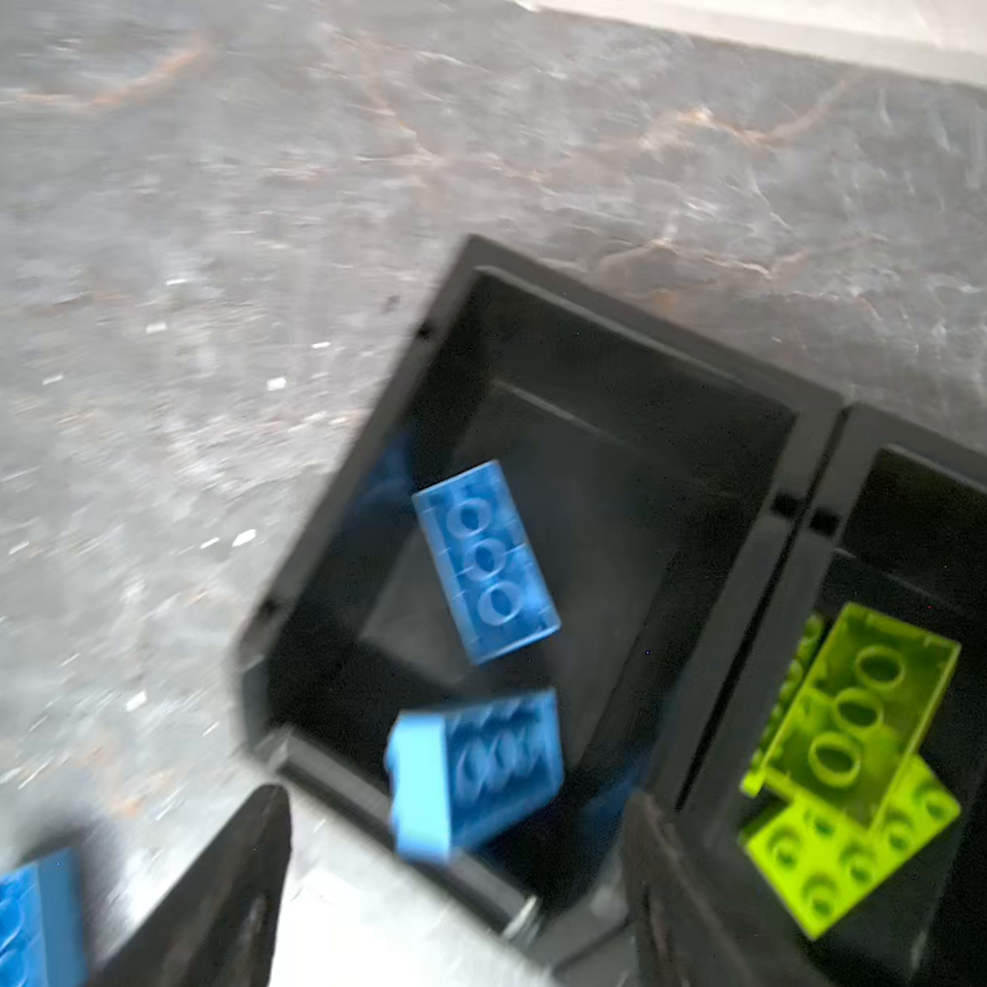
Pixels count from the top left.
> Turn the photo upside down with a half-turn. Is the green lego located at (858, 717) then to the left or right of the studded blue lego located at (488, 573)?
left
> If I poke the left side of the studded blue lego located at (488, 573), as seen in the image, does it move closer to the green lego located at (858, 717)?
yes
